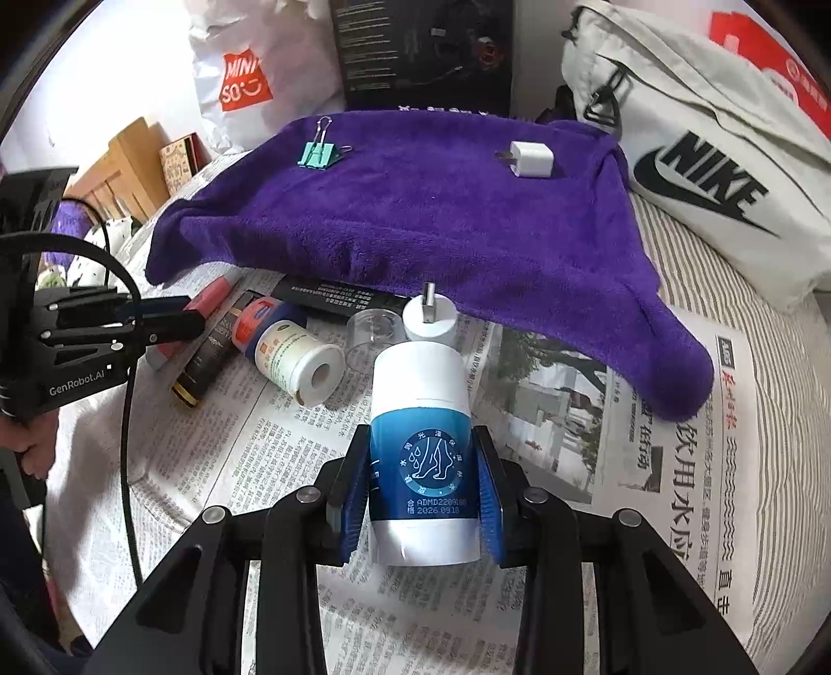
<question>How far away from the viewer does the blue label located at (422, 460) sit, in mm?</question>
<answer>87 mm</answer>
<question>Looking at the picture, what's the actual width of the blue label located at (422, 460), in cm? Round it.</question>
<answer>3 cm</answer>
